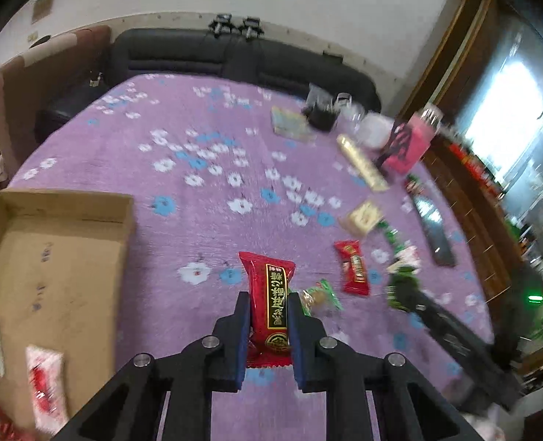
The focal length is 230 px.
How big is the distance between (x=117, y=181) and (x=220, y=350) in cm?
23.7

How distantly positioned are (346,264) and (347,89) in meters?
1.39

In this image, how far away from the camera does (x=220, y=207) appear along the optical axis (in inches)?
9.41

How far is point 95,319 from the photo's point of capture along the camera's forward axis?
0.409 feet

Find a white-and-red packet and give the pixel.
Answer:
(46,387)

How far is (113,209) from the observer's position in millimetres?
169

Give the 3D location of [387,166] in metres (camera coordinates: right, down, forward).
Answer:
(0.268, -0.130, 0.463)

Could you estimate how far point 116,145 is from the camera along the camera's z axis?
25.0 cm

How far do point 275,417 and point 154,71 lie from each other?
4.944 feet

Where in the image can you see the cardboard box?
[68,222]

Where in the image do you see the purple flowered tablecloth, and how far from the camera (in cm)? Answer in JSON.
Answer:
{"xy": [204, 215], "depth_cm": 22.6}

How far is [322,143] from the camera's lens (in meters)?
0.42

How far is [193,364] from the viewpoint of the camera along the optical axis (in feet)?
0.19

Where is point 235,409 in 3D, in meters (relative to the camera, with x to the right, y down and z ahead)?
(-0.026, 0.138, 0.121)

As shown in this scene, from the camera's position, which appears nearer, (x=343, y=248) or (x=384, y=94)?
(x=343, y=248)

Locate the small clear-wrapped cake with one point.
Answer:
[320, 297]

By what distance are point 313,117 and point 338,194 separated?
0.22 m

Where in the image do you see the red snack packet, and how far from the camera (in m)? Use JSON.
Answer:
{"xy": [269, 307], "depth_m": 0.110}

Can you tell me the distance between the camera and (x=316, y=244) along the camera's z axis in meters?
0.25

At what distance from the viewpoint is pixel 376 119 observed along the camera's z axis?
44.1 cm

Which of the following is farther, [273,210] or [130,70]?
[130,70]

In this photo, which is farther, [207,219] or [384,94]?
[384,94]
